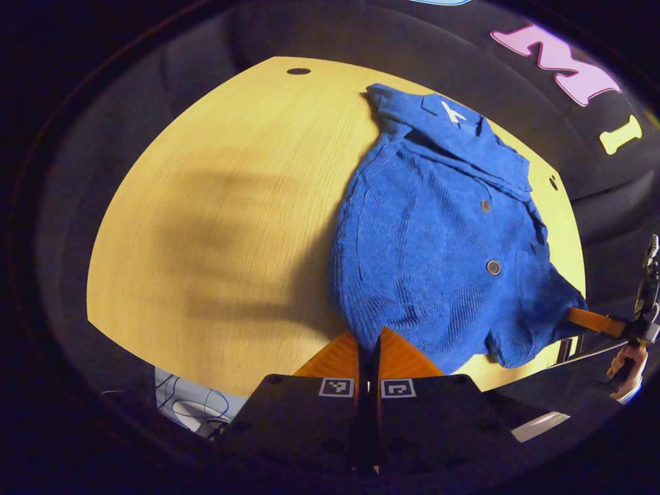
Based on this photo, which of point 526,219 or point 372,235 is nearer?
point 372,235

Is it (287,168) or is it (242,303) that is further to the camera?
(287,168)

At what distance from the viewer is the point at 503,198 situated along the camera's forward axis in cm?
30.8

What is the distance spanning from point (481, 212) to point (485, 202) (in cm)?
3.1

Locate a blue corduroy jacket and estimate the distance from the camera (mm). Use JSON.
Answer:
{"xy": [438, 240], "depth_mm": 252}

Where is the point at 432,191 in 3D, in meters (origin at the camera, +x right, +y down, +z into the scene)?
(0.140, -0.091, 0.273)

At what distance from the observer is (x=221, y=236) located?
0.21 metres

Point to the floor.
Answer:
(192,410)

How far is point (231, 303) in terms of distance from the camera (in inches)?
7.70

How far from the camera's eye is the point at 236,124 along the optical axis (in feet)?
0.88

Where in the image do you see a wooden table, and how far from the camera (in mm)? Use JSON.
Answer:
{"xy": [217, 227], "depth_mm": 216}

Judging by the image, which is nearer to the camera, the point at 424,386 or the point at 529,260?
the point at 424,386

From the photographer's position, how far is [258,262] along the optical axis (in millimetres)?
212

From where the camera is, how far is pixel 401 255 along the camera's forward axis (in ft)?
0.77

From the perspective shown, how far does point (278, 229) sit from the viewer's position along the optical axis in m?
0.23

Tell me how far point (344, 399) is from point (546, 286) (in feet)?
1.39

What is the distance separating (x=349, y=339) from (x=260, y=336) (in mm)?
109

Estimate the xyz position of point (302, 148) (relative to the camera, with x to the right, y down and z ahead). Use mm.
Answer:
(-41, -150, 266)

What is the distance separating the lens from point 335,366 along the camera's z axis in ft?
0.31

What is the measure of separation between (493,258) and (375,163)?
0.23 m
